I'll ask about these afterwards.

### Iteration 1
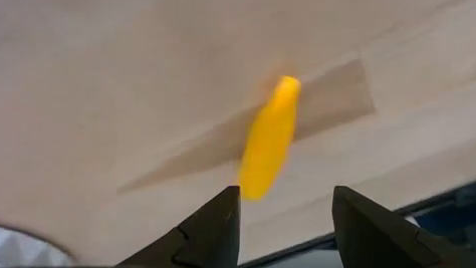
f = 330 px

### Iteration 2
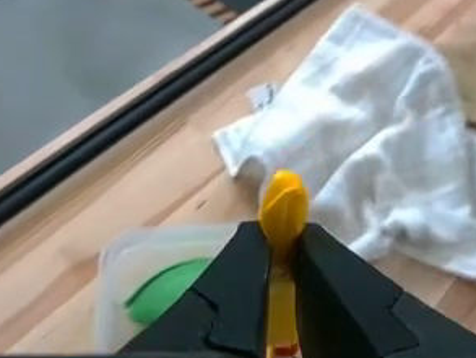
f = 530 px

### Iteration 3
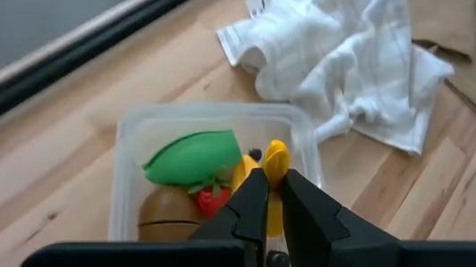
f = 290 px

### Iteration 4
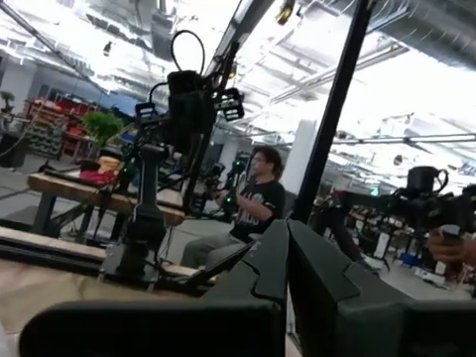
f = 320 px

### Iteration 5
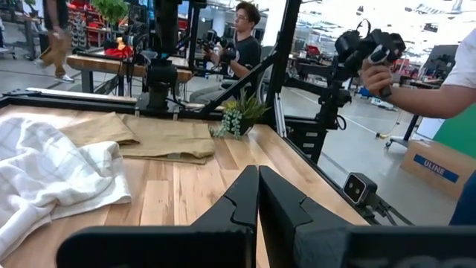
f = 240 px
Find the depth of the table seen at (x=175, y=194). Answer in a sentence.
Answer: The table seen at (x=175, y=194) has a depth from the camera of 40.1 cm.
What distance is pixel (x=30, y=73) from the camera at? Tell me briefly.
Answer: The distance between the lens and pixel (x=30, y=73) is 425.1 cm.
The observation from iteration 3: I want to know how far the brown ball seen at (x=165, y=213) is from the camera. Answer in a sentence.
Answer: The camera depth at the brown ball seen at (x=165, y=213) is 24.4 cm.
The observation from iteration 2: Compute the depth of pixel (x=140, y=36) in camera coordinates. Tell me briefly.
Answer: In camera coordinates, pixel (x=140, y=36) has a depth of 186.2 cm.
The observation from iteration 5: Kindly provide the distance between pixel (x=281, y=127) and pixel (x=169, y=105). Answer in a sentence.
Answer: Measured point to point, pixel (x=281, y=127) and pixel (x=169, y=105) are 36.3 cm apart.
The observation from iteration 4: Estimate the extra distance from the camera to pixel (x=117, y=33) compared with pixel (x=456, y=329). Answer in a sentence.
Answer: From the camera, pixel (x=117, y=33) is more distant than pixel (x=456, y=329) by 546.0 cm.
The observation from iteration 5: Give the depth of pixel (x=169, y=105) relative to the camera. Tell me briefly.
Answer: The camera depth at pixel (x=169, y=105) is 76.5 cm.
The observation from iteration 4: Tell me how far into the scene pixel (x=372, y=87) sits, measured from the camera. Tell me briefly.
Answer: Pixel (x=372, y=87) sits 487.6 cm from the camera.
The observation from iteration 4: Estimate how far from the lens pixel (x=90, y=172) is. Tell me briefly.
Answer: The z-distance from the camera to pixel (x=90, y=172) is 213.6 cm.
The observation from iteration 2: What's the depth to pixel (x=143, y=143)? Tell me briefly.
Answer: The depth of pixel (x=143, y=143) is 53.2 cm.
